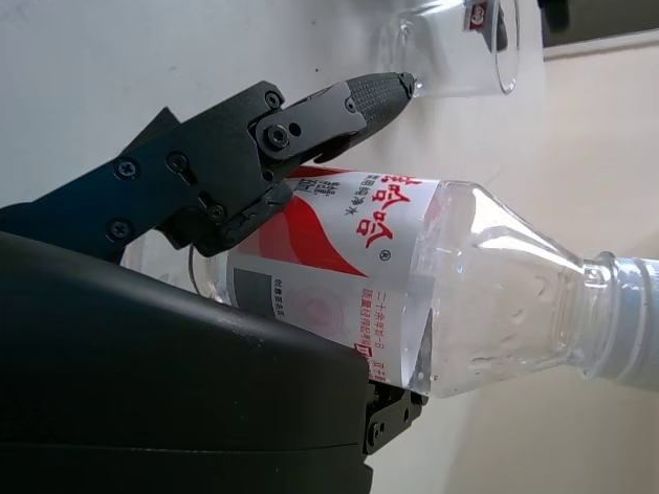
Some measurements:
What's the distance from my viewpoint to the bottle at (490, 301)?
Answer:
Roughly 90 mm from the viewpoint.
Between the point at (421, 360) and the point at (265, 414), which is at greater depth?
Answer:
Looks like the point at (421, 360).
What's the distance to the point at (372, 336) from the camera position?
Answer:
94 mm, roughly.
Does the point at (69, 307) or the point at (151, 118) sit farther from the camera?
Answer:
The point at (151, 118), by depth.
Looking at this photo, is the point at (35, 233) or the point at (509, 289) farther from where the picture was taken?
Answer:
The point at (509, 289) is further.
